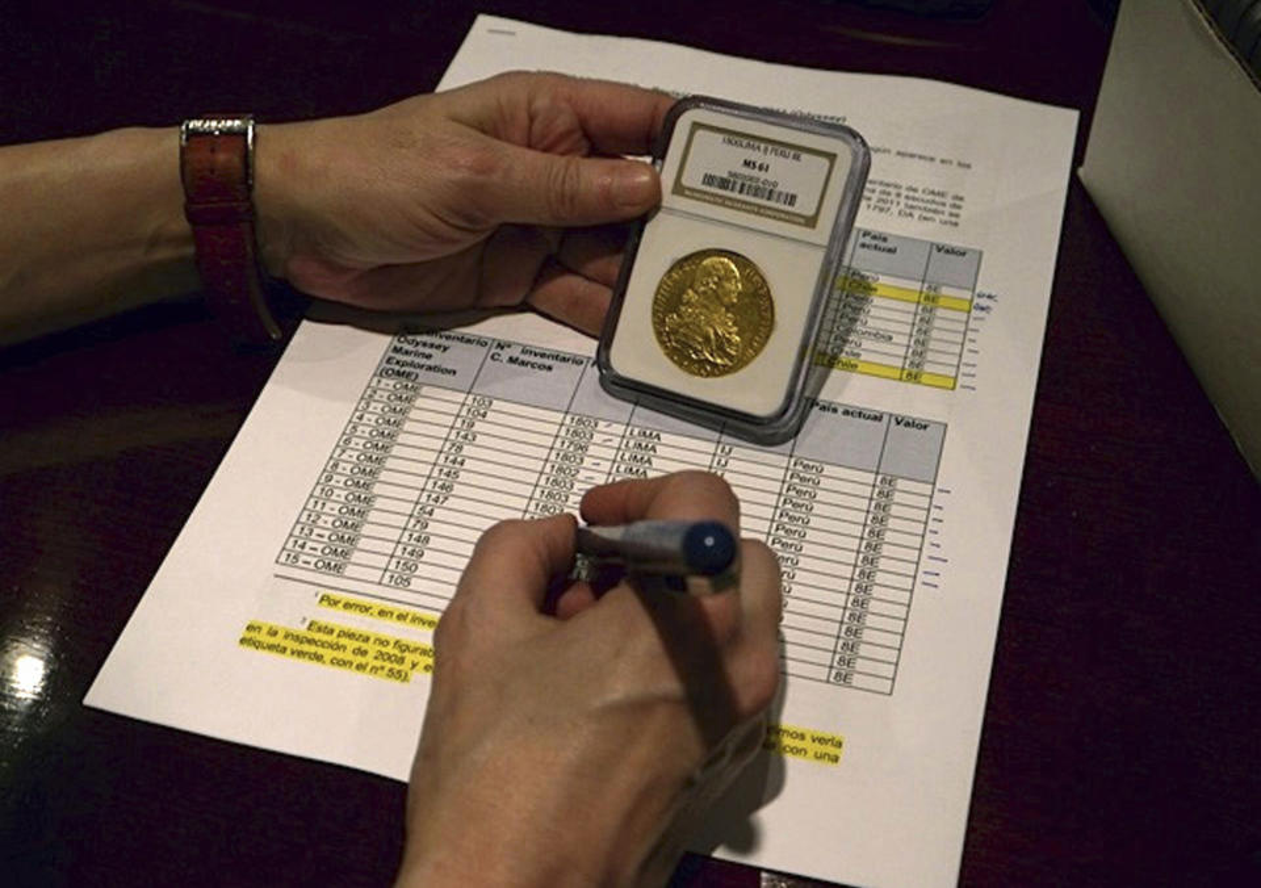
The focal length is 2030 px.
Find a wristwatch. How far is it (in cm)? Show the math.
Location: (225, 222)
Edge pixels: (206, 117), (248, 343)
Size in the image = √((248 - 206)² + (343 - 117)²) = 230 px
Physical size ≈ 6.5 cm
Distance from the camera = focal length · physical size / size in the image = 2030 · 6.5 / 230 = 57.4 cm
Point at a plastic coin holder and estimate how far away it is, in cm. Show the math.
Location: (733, 268)
Edge pixels: (688, 418), (780, 113)
Size in the image = √((780 - 688)² + (418 - 113)²) = 319 px
Physical size ≈ 8.7 cm
Distance from the camera = focal length · physical size / size in the image = 2030 · 8.7 / 319 = 55.4 cm
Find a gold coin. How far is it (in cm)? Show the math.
Location: (712, 313)
Edge pixels: (698, 375), (728, 250)
Size in the image = √((728 - 698)² + (375 - 250)²) = 129 px
Physical size ≈ 3.5 cm
Distance from the camera = focal length · physical size / size in the image = 2030 · 3.5 / 129 = 55.1 cm
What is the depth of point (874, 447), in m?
0.556
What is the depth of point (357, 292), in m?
0.590
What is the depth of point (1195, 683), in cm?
51.8
